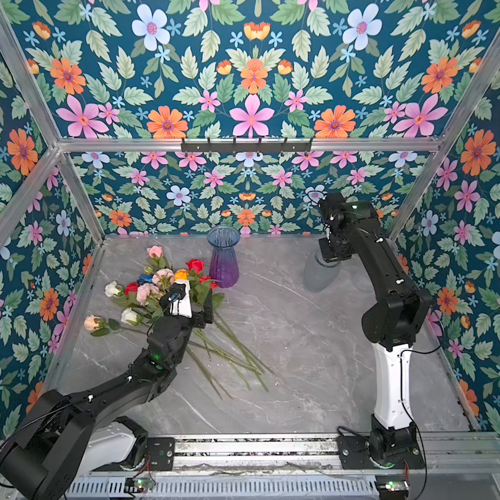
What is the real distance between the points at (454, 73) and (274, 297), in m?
0.797
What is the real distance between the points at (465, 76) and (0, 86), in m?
1.195
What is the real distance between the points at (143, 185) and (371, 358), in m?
0.928
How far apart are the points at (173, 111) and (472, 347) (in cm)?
108.4
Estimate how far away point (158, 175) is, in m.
1.042
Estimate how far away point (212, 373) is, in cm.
88.1
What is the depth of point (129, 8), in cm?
69.4
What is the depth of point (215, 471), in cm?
73.0
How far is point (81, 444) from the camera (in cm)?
42.7
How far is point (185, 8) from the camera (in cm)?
69.3
